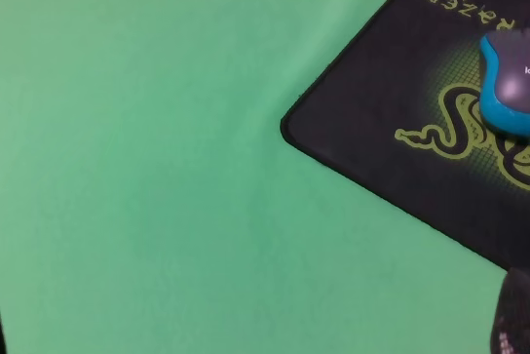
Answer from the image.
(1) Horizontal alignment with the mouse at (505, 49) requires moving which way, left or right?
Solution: right
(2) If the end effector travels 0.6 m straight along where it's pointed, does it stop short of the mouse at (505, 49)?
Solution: no
